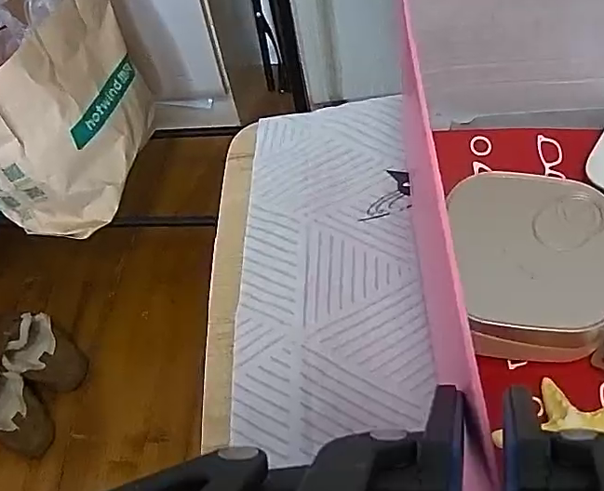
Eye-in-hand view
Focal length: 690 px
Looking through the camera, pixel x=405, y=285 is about 293 millimeters away.
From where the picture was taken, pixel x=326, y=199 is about 334 millimeters away.
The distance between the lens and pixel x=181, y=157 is 1382 millimeters.
